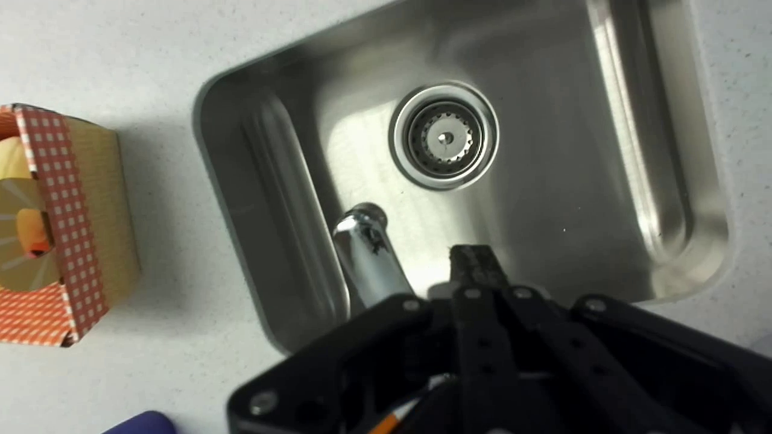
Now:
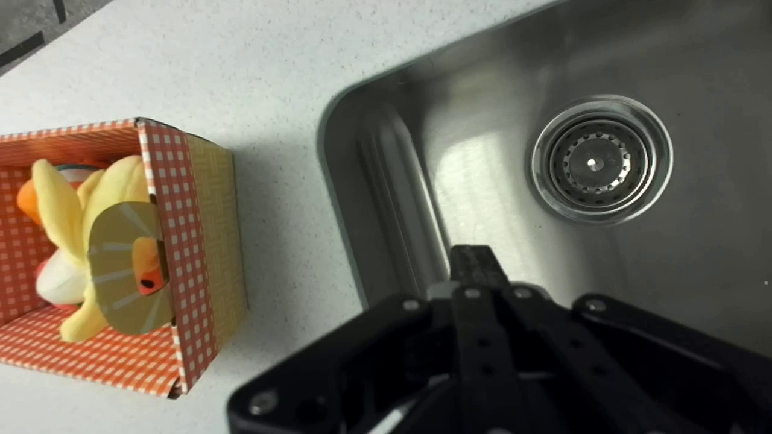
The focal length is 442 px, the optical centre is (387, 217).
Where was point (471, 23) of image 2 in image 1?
[312, 25]
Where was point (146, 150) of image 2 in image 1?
[25, 132]
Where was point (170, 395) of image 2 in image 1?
[63, 344]
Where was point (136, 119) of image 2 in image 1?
[13, 105]
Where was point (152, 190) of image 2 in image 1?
[33, 168]
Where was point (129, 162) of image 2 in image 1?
[10, 143]
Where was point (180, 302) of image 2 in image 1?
[67, 265]
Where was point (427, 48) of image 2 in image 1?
[279, 44]
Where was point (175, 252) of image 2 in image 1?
[59, 222]
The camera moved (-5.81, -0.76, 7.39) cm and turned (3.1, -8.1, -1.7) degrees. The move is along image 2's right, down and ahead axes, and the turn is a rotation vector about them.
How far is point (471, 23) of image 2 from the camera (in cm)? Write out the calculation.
In image 1: (312, 25)
Lens distortion: small
Corrected for the turn = (312, 25) rotated by (-3.1, 8.1, 1.7) degrees = (381, 54)
Parallax in x = 381 − 471 = -90 px
Pixels from centre = 381 − 387 = -6 px
Depth = (focal length × move right − pixels from centre × move ahead) / parallax = (442 × (-5.81) − (-6) × 7.39) / (-90) = (-2568.02 − (-44.34)) / (-90) = -2523.68 / (-90) = 28.0 cm
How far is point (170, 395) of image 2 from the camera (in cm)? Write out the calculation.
In image 1: (63, 344)
Lens distortion: small
Corrected for the turn = (63, 344) rotated by (-3.1, 8.1, 1.7) degrees = (143, 350)
Parallax in y = 350 − 395 = -45 px
Pixels from centre = 350 − 217 = 133 px
Depth = (focal length × move down − pixels from centre × move ahead) / parallax = (442 × (-0.76) − 133 × 7.39) / (-45) = (-335.92 − 982.87) / (-45) = -1318.79 / (-45) = 29.3 cm
